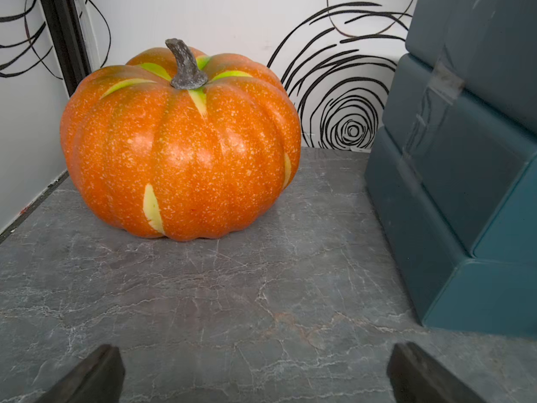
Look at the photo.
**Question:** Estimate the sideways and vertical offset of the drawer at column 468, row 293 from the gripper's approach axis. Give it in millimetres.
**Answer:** To center the drawer at column 468, row 293 on the tool axis, the gripper moves 150 mm to the right and 63 mm down.

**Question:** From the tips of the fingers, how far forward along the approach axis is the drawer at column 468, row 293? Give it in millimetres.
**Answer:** Close to 88 mm.

